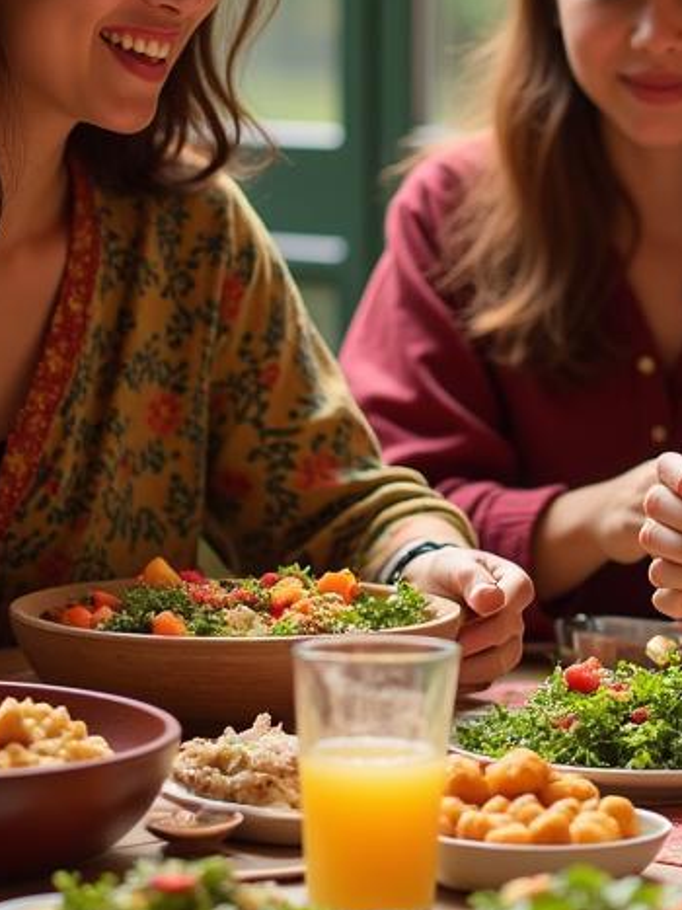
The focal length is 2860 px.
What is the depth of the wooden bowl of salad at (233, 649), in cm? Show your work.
Edge pixels: (10, 615), (457, 635)
Real size ≈ 31.4 cm
Size in pixels = √((457 - 10)² + (635 - 615)²) = 447 px
Distance from the camera = focal length · real size / size in pixels = 2860 · 31.4 / 447 = 200.9 cm
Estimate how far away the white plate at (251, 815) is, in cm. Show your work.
Edge pixels: (163, 795), (301, 830)
Real size ≈ 8.7 cm
Size in pixels = √((301 - 163)² + (830 - 795)²) = 142 px
Distance from the camera = focal length · real size / size in pixels = 2860 · 8.7 / 142 = 175.2 cm
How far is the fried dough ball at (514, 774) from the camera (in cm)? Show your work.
Edge pixels: (484, 774), (552, 774)
Real size ≈ 4.1 cm
Size in pixels = 552 - 484 = 68 px
Distance from the camera = focal length · real size / size in pixels = 2860 · 4.1 / 68 = 172.4 cm
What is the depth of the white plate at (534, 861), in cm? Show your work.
Edge pixels: (437, 868), (668, 835)
Real size ≈ 13.2 cm
Size in pixels = √((668 - 437)² + (868 - 835)²) = 233 px
Distance from the camera = focal length · real size / size in pixels = 2860 · 13.2 / 233 = 162.0 cm
